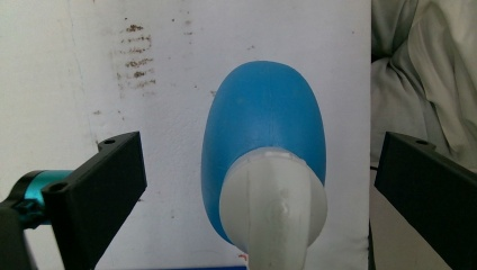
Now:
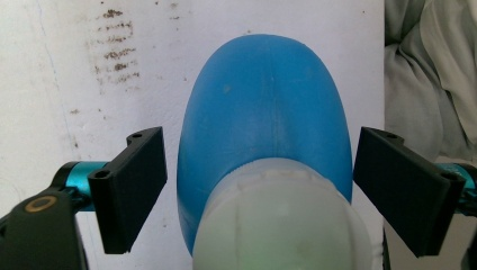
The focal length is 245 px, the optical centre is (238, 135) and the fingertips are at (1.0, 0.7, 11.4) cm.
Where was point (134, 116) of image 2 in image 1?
[149, 118]
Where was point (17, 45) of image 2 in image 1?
[50, 54]
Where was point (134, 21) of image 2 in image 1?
[153, 35]
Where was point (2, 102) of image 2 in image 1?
[35, 103]
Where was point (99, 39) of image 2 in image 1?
[122, 50]
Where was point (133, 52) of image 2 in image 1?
[151, 62]
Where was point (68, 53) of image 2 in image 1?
[94, 61]
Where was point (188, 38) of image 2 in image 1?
[199, 51]
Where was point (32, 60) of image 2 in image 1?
[62, 66]
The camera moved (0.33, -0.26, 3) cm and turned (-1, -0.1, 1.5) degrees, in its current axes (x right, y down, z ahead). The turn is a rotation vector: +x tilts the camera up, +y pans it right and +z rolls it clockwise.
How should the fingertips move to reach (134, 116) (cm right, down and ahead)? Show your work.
Same point in image 1: (149, 118)
Lens distortion: small
With the camera's turn undone = (149, 118) rotated by (1, 0.1, -1.5) degrees = (149, 116)
Disparity in x = 149 - 134 = 15 px
Pixels from centre = 149 - 238 = -89 px
Depth = (focal length × move right - pixels from centre × move ahead) / disparity = (245 × 0.33 - (-89) × 3) / 15 = (80.85 - (-267)) / 15 = 347.85 / 15 = 23.2 cm
Right of the camera = (x - centre x) × depth / focal length = (134 - 238) × 23.2 / 245 = -9.8 cm
Down from the camera = (y - centre y) × depth / focal length = (116 - 135) × 23.2 / 245 = -1.8 cm
From the fingertips = (right, down, depth) - fingertips = (-9.8, -1.8, 23.2) - (1.0, 0.7, 11.4) = (-10.8, -2.5, 11.8) cm
Would closing now pinch that exact spot? no
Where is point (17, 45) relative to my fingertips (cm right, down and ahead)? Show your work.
Same point in image 1: (50, 54)
Lens distortion: small
With the camera's turn undone = (50, 54) rotated by (1, 0.1, -1.5) degrees = (47, 54)
Disparity in x = 47 - 17 = 30 px
Pixels from centre = 47 - 238 = -191 px
Depth = (focal length × move right - pixels from centre × move ahead) / disparity = (245 × 0.33 - (-191) × 3) / 30 = (80.85 - (-573)) / 30 = 653.85 / 30 = 21.8 cm
Right of the camera ≈ -19.9 cm
Down from the camera ≈ -8.0 cm
From the fingertips = (right, down, depth) - fingertips = (-19.9, -8.0, 21.8) - (1.0, 0.7, 11.4) = (-20.9, -8.7, 10.4) cm
Would closing now pinch that exact spot? no
